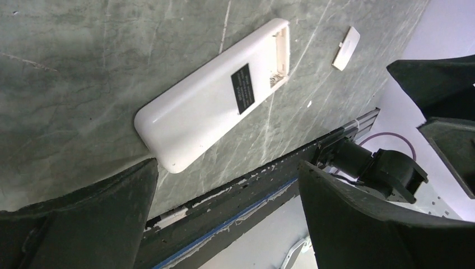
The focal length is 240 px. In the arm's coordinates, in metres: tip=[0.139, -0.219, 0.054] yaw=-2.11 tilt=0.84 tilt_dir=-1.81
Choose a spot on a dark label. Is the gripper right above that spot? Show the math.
Dark label: at (241, 77)
Where the gripper would land: (199, 145)
Gap right in the picture ≈ 0.040 m
Gap up in the picture ≈ 0.037 m
Picture right, in the arm's axes = (cos(yaw), sin(yaw)) = (cos(-2.11), sin(-2.11)) = (-0.513, -0.858)
Picture up, in the arm's axes = (-sin(yaw), cos(yaw)) = (0.858, -0.513)
Move = gap right × picture right + gap up × picture up = 0.040 × (-0.513, -0.858) + 0.037 × (0.858, -0.513) = (0.011, -0.053) m
Target = tip + move = (0.139, -0.219) + (0.011, -0.053) = (0.150, -0.272) m
Length of the move = √(0.011² + (-0.053)²) = 0.054 m
Lined up (within 0.02 m)? 0.054 ≥ 0.02, so no
